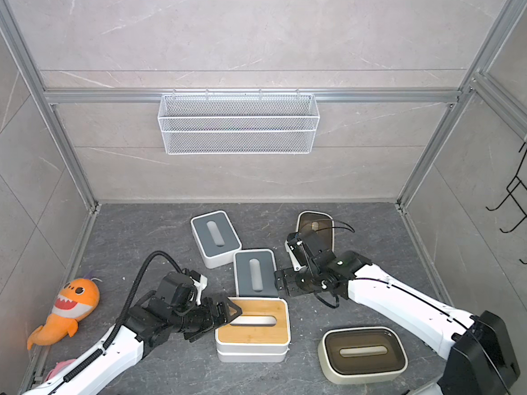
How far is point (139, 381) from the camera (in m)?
0.831
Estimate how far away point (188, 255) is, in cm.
108.1
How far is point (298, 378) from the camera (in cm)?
83.5
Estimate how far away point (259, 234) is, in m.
1.136
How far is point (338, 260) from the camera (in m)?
0.617
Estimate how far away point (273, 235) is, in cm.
113.7
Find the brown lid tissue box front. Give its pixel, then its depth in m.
(346, 357), 0.813 m
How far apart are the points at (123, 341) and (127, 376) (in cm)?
36.7
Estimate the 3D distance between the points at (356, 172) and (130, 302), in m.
0.929
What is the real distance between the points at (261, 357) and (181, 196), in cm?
67.4
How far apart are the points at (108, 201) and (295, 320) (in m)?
0.818
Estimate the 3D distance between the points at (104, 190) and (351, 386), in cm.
103.9
